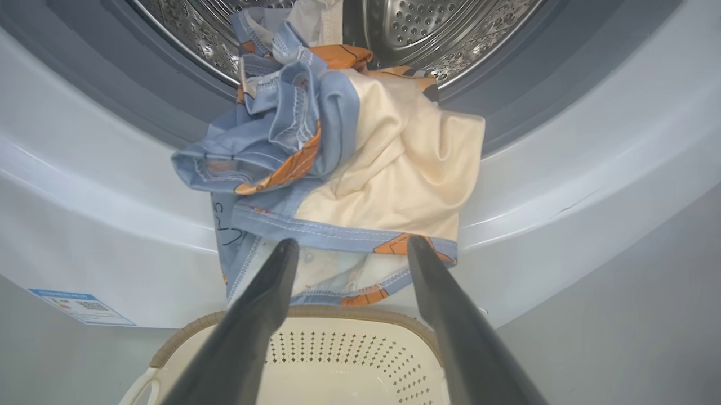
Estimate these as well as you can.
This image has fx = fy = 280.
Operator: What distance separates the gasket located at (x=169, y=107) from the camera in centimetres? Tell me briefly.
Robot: Maybe 14.9 cm.
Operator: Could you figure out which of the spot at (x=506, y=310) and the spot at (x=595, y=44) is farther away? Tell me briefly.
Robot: It's the spot at (x=506, y=310).
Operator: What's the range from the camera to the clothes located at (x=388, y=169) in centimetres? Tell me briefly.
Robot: I'd say 13.9 cm.
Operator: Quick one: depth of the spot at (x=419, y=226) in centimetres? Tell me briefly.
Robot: Estimated at 14.7 cm.
